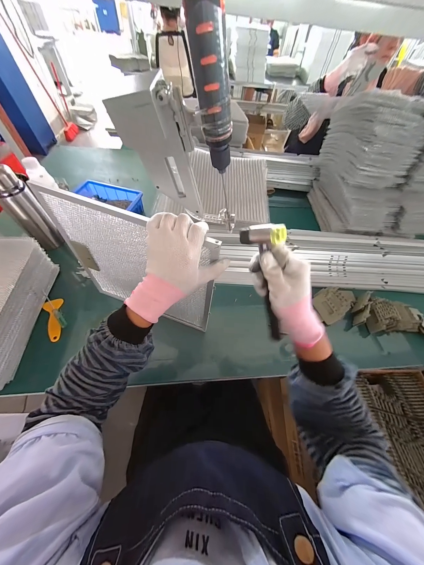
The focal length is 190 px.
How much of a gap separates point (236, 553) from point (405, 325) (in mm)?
657

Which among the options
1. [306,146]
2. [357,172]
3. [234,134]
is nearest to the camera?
[357,172]

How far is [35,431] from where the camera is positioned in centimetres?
23.4

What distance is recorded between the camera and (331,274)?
2.143 feet

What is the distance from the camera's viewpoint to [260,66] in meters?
1.959

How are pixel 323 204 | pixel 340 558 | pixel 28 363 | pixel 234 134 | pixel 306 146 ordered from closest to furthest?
pixel 340 558 → pixel 28 363 → pixel 323 204 → pixel 234 134 → pixel 306 146

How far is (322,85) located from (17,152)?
1.237 m

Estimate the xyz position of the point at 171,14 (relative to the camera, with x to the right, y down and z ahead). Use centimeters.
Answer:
(-32.9, -216.7, 155.6)

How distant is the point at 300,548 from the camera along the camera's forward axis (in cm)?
16.5

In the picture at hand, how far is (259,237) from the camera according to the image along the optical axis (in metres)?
0.254

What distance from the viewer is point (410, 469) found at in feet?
1.416

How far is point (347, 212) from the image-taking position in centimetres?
68.5

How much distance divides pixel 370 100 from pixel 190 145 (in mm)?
691

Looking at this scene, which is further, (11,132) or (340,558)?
(11,132)

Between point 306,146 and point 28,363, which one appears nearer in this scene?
point 28,363

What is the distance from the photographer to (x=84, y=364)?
0.267 meters

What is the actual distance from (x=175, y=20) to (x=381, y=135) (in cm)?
216.6

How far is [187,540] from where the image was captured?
6.93 inches

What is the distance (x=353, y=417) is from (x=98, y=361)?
1.224 feet

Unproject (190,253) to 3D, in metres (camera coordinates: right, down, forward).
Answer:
(-0.029, -0.039, 0.260)

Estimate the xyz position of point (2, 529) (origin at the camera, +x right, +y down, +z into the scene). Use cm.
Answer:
(-17.8, 21.0, 16.3)

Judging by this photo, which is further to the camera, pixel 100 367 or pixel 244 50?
pixel 244 50

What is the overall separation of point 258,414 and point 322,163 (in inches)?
40.21
